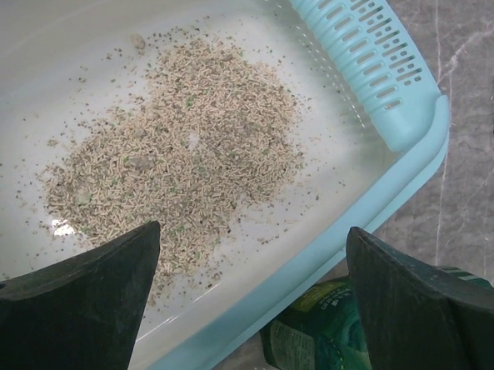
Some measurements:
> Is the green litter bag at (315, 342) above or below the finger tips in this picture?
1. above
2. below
2
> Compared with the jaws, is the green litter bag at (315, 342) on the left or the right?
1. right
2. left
1
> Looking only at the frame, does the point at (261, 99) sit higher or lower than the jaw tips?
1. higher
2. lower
1
